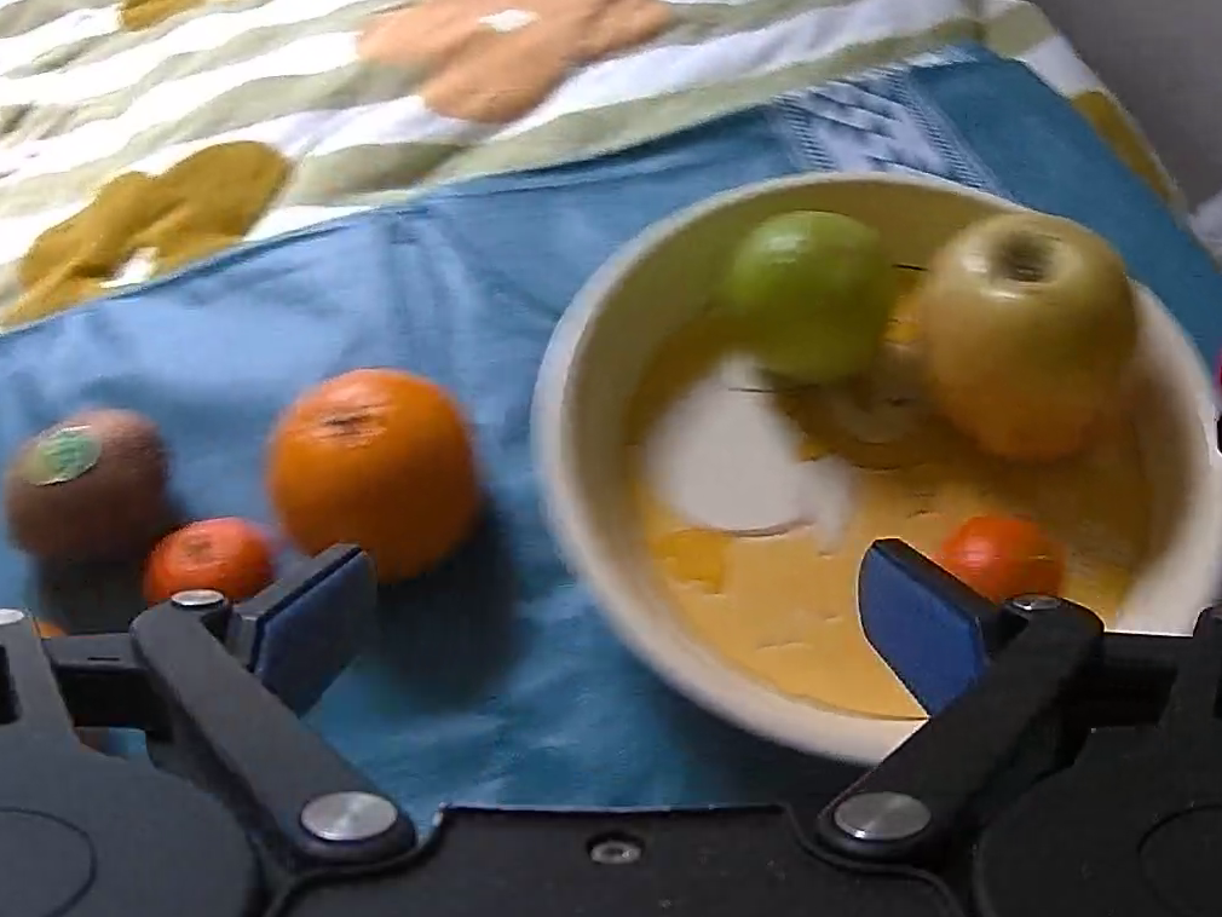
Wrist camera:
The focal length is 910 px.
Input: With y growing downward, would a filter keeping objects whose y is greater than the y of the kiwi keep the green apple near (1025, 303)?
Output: no
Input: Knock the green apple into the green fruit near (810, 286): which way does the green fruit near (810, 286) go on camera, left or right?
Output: left
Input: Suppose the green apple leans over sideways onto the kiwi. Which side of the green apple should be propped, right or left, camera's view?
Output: left
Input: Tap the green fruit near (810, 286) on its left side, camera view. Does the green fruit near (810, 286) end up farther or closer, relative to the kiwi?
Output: farther
